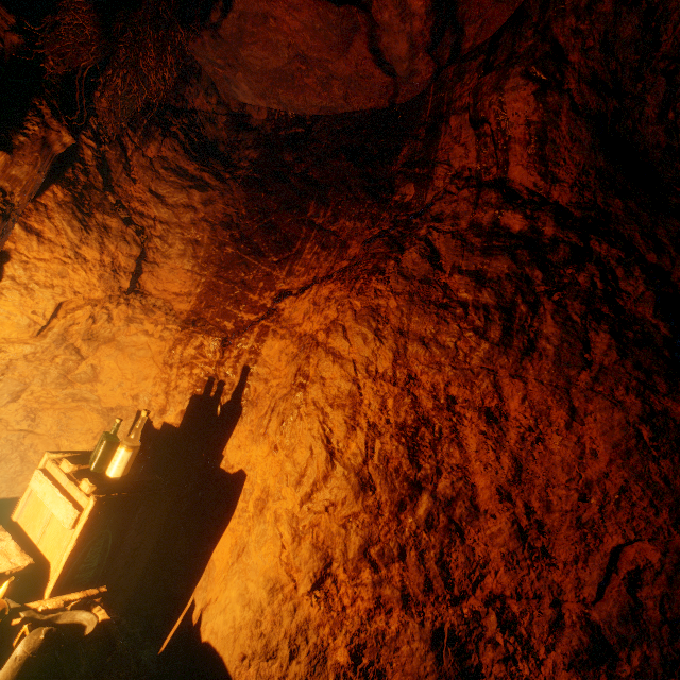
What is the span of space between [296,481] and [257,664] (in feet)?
2.98

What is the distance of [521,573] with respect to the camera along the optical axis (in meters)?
1.90

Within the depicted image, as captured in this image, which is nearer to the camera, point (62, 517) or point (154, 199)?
point (62, 517)

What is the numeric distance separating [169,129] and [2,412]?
291cm

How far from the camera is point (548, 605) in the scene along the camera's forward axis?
1852 mm

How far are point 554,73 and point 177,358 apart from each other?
10.9 feet

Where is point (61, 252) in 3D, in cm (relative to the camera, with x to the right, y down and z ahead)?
(-213, -67, 260)

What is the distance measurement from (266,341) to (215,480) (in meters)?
1.21

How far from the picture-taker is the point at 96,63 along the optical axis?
1.91m

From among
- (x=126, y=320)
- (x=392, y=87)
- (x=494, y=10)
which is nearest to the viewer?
(x=494, y=10)

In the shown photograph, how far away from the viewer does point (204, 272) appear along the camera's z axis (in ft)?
10.7

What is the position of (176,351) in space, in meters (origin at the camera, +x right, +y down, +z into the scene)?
(-1.49, 0.10, 3.10)

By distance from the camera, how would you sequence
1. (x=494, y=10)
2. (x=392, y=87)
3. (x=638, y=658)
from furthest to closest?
(x=392, y=87), (x=494, y=10), (x=638, y=658)

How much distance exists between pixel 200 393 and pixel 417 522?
6.82ft

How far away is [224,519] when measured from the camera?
8.55 feet

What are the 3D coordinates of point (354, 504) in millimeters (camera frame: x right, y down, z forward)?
(88, 1001, 2074)

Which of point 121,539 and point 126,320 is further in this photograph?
point 126,320

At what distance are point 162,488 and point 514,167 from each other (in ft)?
10.4

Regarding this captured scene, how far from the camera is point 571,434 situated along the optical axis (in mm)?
1864

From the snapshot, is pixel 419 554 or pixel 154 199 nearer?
pixel 419 554

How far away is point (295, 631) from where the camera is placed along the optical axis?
187 centimetres

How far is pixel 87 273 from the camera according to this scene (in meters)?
2.76

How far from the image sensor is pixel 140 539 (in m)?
2.27
